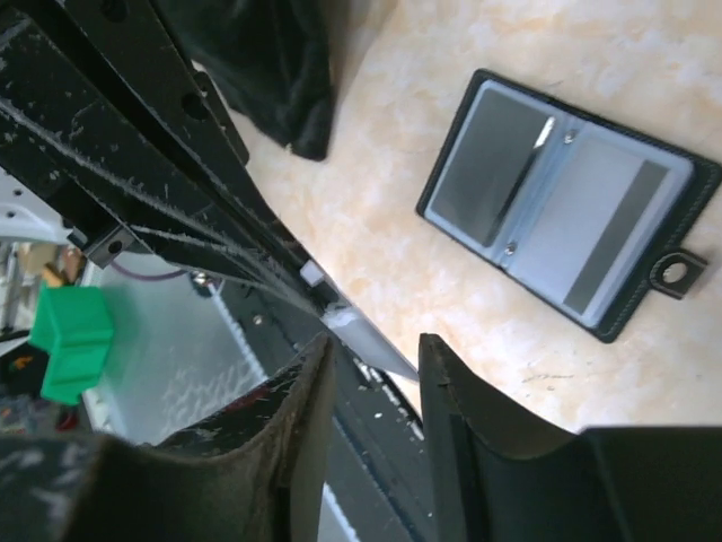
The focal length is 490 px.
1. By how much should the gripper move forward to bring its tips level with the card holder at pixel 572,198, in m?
0.123 meters.
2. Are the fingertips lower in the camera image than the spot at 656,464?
No.
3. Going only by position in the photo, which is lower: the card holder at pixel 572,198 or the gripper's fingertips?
The gripper's fingertips.
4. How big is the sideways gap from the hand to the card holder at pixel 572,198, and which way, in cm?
10.3 centimeters right.
